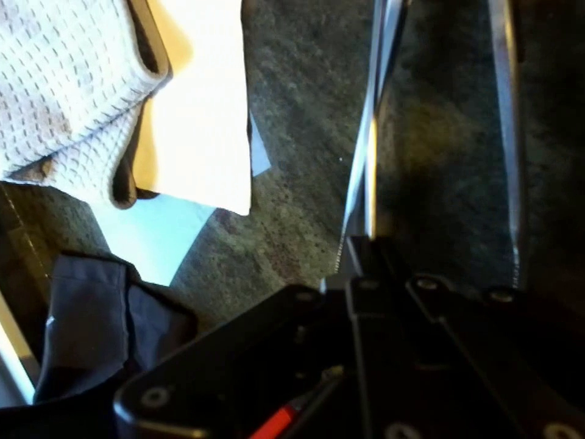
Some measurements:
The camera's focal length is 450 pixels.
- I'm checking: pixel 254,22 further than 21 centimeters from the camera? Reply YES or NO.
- YES
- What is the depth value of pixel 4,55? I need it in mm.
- Pixel 4,55 sits about 391 millimeters away.
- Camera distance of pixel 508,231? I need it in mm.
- 260 millimeters or so.
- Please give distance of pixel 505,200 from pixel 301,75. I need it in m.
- That's roughly 0.147 meters.
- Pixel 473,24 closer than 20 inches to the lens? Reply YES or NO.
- YES
